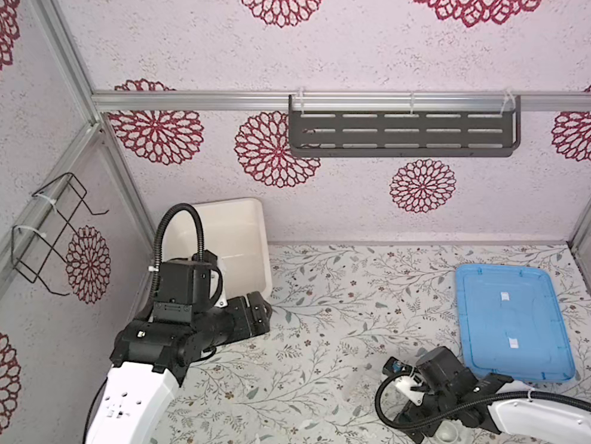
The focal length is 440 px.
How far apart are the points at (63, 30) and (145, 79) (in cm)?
15.4
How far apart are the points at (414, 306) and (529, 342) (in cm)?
27.8
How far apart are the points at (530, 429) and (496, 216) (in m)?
0.765
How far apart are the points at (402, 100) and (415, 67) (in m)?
0.066
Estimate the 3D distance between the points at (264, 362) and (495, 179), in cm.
73.1
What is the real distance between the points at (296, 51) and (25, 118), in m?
0.504
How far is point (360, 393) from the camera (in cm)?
95.6
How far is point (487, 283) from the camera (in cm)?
116.1
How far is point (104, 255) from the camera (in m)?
1.042
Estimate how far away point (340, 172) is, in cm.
111.4
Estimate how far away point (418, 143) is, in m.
0.958
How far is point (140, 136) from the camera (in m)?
1.023
